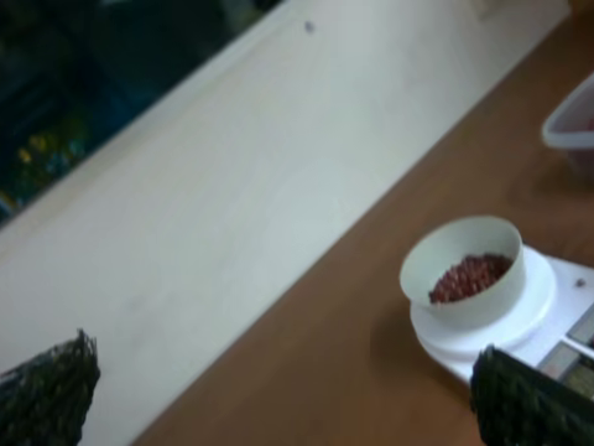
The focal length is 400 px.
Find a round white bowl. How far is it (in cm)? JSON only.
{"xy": [477, 236], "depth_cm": 41.3}
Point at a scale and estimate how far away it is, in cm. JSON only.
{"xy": [592, 327], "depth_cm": 31.9}
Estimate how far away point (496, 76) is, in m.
0.844
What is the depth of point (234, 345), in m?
0.670
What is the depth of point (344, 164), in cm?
74.2
